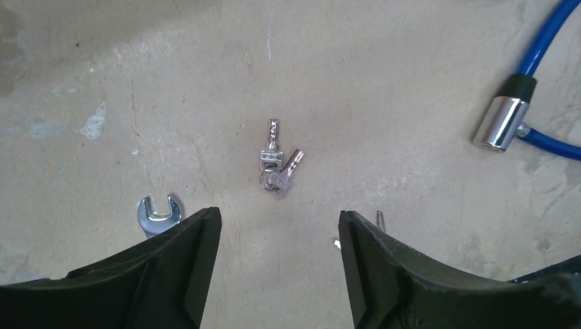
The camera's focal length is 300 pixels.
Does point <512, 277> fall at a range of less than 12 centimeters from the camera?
No.
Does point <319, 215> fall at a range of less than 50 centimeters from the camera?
Yes.
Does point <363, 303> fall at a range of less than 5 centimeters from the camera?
No.
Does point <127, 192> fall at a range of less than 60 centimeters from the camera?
Yes.
